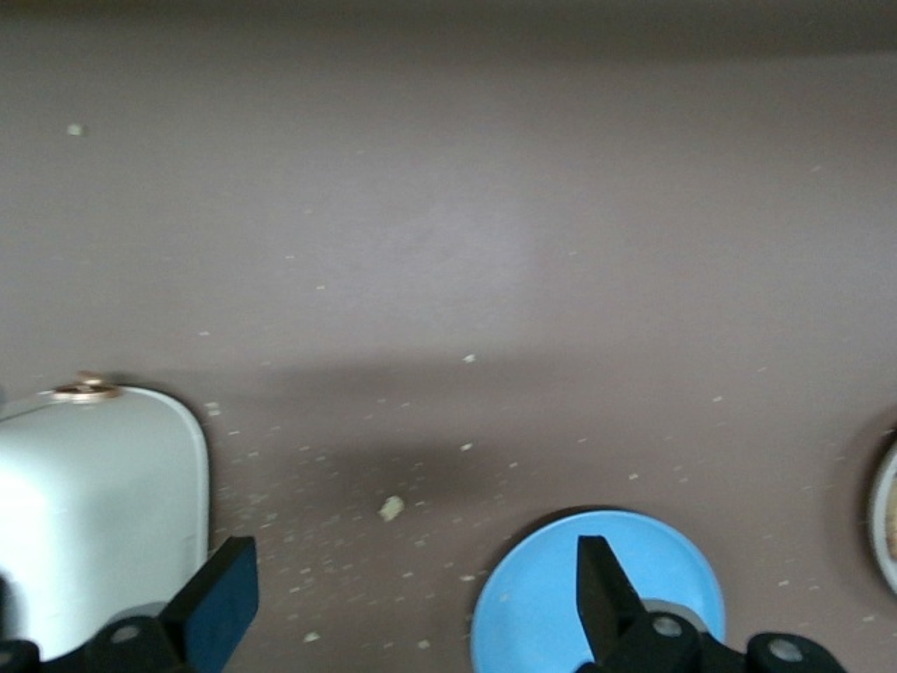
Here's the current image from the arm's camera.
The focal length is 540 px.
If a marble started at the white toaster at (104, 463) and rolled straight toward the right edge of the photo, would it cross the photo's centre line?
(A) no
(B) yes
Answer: (B) yes
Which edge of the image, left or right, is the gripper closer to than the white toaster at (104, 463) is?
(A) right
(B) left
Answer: (A) right
